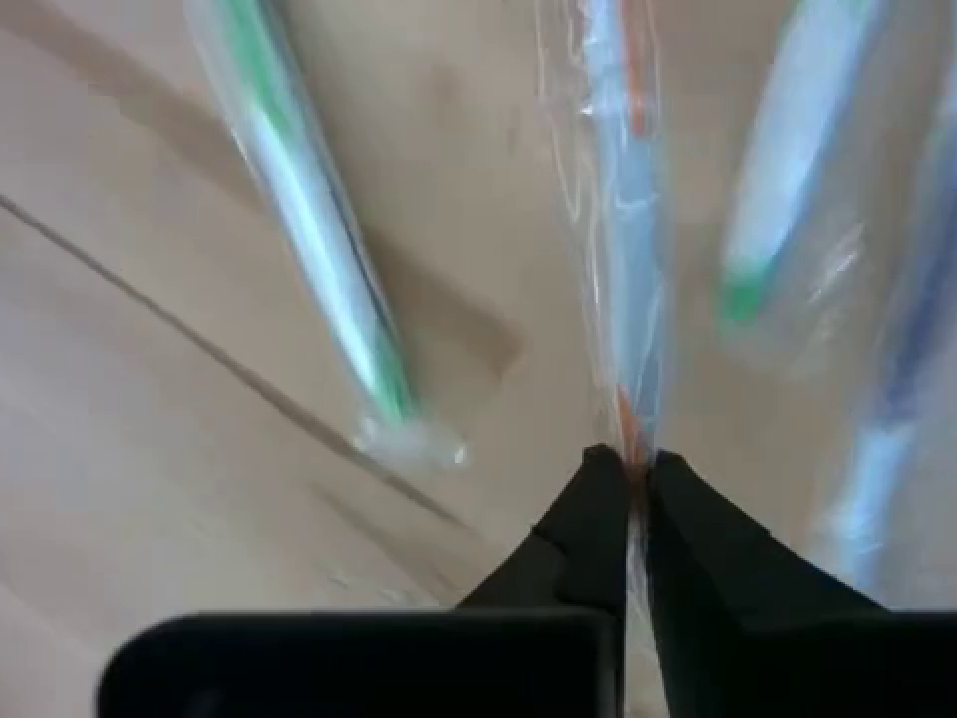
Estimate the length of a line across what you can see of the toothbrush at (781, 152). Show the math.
True size ≈ 1.5 cm
Opposite edges: (749, 140), (820, 167)
Size in the image = √((820 − 749)² + (167 − 140)²) = 76 px
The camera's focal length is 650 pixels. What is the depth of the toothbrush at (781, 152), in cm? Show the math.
Depth = focal length × true size / size in the image = 650 × 1.5 / 76 = 12.8 cm
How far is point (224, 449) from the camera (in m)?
0.15
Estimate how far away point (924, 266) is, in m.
0.13
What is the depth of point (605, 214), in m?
0.14
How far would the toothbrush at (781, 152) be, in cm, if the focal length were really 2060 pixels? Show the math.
Depth = focal length × true size / size in the image = 2060 × 1.5 / 76 = 40.7 cm
